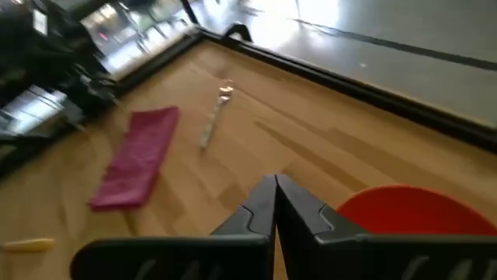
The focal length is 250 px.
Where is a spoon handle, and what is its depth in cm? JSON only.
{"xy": [30, 244], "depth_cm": 43.1}
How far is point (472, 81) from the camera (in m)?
1.355
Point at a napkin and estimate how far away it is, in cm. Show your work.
Pixel: (140, 158)
Edge pixels: (114, 208), (163, 108)
Size in the image = sqrt((163 - 114)^2 + (208 - 108)^2) = 111 px
Physical size ≈ 22.9 cm
Distance = focal length * physical size / size in the image = 250 * 22.9 / 111 = 51.6 cm
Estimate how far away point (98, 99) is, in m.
0.646
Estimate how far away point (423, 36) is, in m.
1.705
